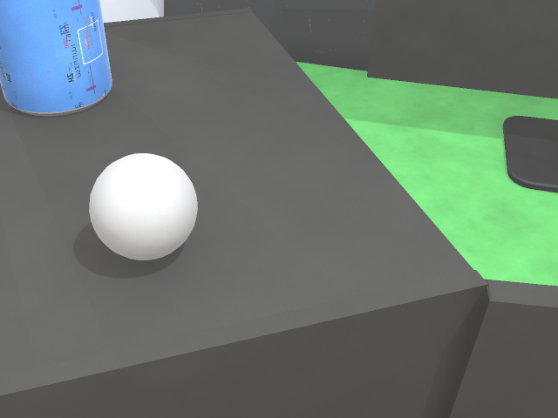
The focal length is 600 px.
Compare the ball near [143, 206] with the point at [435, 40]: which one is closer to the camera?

ball near [143, 206]

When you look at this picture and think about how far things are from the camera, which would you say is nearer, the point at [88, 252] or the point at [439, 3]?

point at [88, 252]

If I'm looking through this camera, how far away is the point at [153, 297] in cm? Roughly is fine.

27

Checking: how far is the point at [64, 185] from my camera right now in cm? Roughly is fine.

33

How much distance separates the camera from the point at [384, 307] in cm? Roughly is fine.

27

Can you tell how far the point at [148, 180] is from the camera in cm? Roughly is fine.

26

